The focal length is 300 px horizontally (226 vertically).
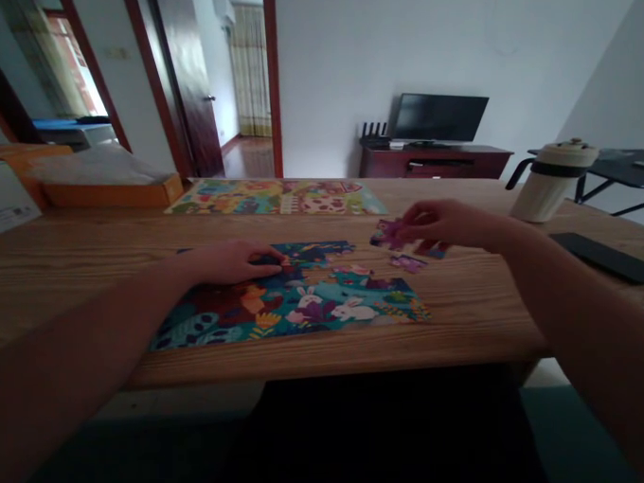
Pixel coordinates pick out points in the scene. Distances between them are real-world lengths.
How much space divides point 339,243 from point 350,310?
0.620 feet

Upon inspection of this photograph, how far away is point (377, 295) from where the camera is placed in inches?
14.56

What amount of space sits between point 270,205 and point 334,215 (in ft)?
0.487

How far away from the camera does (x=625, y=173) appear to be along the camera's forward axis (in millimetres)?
1472

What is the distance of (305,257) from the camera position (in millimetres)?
454

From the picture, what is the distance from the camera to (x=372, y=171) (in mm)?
2547

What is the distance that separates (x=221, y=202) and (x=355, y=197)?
1.038ft

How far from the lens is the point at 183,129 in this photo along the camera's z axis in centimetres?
262.0

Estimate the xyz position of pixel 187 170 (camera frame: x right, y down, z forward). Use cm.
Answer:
(-123.1, -85.5, 280.7)

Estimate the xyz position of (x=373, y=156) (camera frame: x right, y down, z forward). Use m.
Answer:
(0.432, -0.937, 2.559)

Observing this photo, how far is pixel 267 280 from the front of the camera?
396 millimetres

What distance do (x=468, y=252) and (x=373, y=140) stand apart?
2.456m

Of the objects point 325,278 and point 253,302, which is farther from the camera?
point 325,278

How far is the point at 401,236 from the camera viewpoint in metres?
0.386

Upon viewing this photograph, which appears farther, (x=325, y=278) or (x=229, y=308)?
(x=325, y=278)

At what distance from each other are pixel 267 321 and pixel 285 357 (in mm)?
57

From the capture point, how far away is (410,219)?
387 mm

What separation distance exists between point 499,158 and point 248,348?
3.143 meters

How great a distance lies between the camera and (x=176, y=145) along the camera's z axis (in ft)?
8.459

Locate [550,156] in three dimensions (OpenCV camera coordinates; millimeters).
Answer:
(424, -207, 565)
